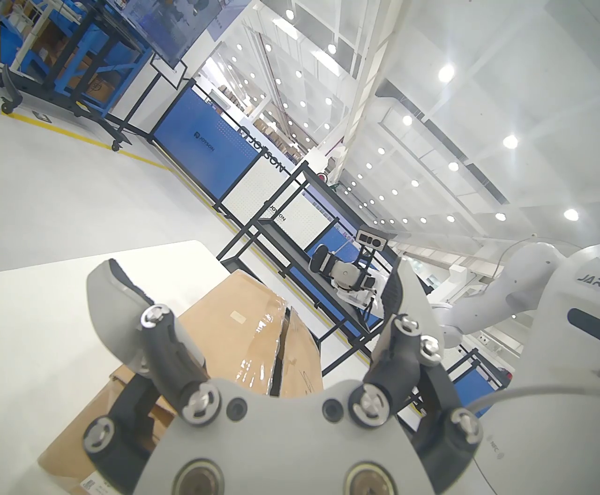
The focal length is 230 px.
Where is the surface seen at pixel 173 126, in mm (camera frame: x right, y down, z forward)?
(-1751, -1917, 3363)

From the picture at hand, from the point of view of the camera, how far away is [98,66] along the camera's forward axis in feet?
6.278

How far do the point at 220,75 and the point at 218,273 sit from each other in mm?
5118

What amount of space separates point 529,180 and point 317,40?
4.273m

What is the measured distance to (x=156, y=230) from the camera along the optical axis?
1.789 metres

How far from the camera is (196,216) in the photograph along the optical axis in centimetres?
260.9

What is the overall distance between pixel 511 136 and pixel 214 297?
185.47 inches

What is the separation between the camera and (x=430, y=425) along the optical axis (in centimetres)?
6.6

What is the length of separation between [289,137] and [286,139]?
0.360 feet

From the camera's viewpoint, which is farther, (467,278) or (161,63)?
(467,278)

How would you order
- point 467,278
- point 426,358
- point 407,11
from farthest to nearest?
point 467,278, point 407,11, point 426,358

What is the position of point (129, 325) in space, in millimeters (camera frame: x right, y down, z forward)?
(-53, 25, 74)

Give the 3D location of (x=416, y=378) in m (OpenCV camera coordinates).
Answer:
(0.040, 0.039, 0.068)

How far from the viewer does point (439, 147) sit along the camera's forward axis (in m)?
4.155

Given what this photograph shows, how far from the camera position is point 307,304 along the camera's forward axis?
3.268 m

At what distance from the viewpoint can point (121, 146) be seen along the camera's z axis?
246.0 centimetres

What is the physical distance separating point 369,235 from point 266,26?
207.14 inches

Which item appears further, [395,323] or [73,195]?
[73,195]

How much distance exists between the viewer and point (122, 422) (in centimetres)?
6.6

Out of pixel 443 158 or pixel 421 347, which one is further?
pixel 443 158

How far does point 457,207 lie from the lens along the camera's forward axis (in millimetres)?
4630

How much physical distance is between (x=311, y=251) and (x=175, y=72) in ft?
9.245

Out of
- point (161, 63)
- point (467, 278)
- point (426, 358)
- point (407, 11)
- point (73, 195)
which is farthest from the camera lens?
point (467, 278)
